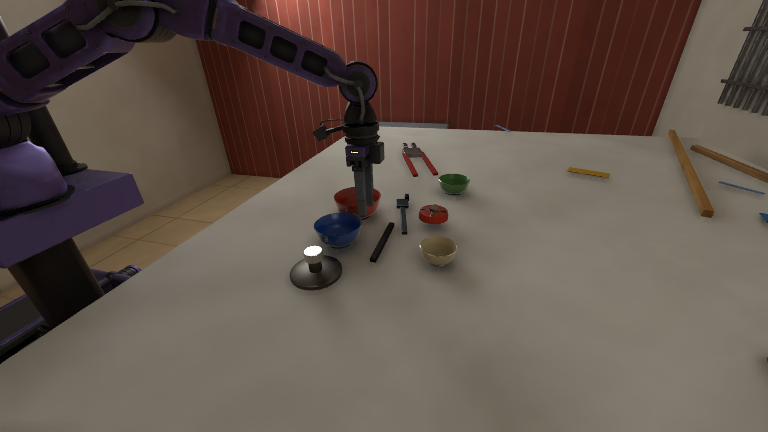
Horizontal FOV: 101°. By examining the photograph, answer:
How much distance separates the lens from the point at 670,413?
0.384 metres

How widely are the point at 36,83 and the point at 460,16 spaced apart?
2.285m

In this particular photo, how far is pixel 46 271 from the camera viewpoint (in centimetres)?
66.4

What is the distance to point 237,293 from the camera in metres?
0.595

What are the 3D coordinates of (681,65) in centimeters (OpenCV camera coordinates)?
(180.7, -91.4, 193.3)

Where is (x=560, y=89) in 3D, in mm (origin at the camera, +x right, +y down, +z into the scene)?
(1219, -873, 2198)

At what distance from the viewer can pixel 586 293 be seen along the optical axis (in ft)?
1.867

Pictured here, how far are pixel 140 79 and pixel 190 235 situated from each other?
123.3 cm

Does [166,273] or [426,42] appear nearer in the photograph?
[166,273]

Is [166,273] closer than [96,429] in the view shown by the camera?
No

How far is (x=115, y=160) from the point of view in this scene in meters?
2.253

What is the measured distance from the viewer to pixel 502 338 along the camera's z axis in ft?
1.601

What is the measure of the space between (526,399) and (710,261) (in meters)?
0.549

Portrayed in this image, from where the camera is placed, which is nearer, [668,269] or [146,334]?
[146,334]

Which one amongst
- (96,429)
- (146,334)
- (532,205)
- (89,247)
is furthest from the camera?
(89,247)

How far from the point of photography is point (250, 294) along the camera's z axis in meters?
0.591

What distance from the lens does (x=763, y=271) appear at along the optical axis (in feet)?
1.996

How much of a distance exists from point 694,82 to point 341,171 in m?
2.097

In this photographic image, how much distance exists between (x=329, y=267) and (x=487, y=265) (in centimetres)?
32.1

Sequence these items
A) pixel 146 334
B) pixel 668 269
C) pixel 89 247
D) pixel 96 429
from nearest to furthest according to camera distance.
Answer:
pixel 96 429 → pixel 146 334 → pixel 668 269 → pixel 89 247

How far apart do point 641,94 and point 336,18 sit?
2.173m

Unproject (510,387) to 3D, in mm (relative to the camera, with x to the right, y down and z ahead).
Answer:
(166, 226, 419)

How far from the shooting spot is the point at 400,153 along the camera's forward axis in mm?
1332
